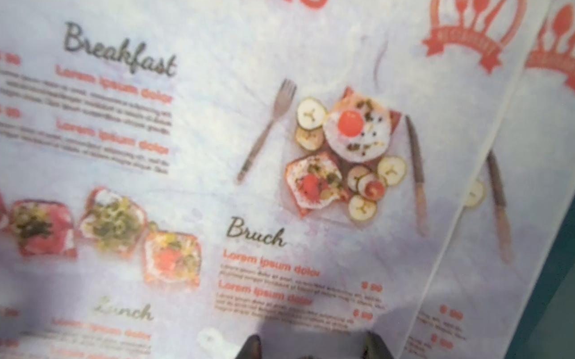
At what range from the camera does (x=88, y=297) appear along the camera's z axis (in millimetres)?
90

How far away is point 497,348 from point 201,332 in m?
0.086

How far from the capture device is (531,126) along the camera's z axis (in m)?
0.067

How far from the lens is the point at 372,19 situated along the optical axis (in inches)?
2.63

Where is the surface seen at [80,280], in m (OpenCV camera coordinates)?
(-0.058, 0.027, 0.089)

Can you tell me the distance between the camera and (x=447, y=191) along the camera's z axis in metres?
0.073

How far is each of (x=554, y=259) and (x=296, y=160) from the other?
7.1 centimetres

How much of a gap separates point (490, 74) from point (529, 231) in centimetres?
3.9

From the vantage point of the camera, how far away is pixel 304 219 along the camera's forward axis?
0.080 meters

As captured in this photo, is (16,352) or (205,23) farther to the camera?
(16,352)

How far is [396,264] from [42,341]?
105mm

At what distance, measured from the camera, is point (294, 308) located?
0.086 meters

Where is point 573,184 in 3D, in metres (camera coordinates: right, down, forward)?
(0.070, 0.001, 0.067)

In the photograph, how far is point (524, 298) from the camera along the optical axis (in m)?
0.075

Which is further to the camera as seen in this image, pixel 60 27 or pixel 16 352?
pixel 16 352

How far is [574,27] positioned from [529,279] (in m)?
0.057

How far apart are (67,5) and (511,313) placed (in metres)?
0.131

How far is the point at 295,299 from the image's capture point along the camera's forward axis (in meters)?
0.086

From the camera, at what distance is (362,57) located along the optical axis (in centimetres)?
6.9

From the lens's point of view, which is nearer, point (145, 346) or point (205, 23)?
point (205, 23)

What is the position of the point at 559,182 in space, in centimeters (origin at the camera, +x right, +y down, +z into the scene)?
(6.7, 0.1, 6.8)
